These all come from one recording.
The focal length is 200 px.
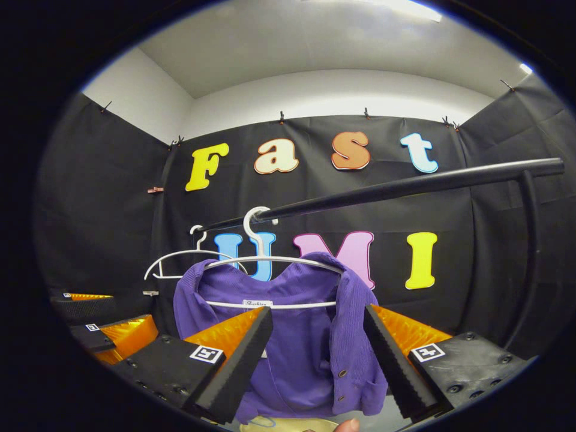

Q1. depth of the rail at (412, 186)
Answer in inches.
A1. The depth is 5.7 in.

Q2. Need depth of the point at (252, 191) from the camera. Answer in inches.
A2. About 37.6 in.

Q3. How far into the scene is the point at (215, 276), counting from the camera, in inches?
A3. Close to 13.1 in.

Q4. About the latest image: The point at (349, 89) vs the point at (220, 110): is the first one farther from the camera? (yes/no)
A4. No.

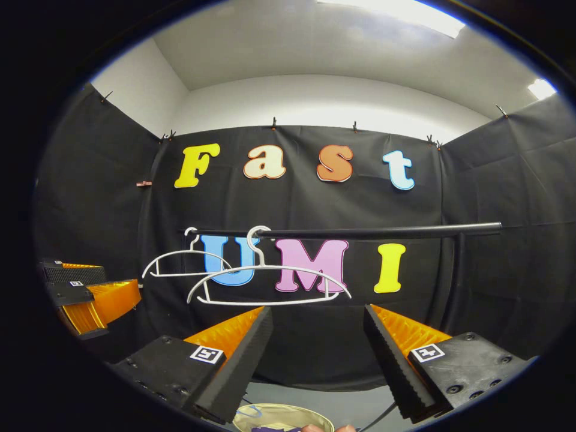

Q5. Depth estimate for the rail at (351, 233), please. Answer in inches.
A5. Maybe 10.7 in.

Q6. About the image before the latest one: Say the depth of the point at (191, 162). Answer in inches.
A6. The point at (191, 162) sits about 42.2 in away.

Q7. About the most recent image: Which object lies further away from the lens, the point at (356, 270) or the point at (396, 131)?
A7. I think the point at (396, 131).

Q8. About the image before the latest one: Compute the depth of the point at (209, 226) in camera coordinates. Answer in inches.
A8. 20.1 in, roughly.

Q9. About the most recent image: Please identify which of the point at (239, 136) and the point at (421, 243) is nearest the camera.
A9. The point at (421, 243) is in front.

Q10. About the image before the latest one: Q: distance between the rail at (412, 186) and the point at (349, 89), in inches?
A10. Around 66.1 in, point to point.

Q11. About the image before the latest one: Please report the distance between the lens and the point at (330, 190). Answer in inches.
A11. The depth is 33.9 in.

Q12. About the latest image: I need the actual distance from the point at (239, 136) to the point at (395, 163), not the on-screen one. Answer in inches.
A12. The distance is about 38.1 in.

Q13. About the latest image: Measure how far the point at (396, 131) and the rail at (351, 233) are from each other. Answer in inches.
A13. ~49.4 in

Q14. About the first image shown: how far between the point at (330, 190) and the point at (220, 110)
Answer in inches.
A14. The distance is about 56.4 in.

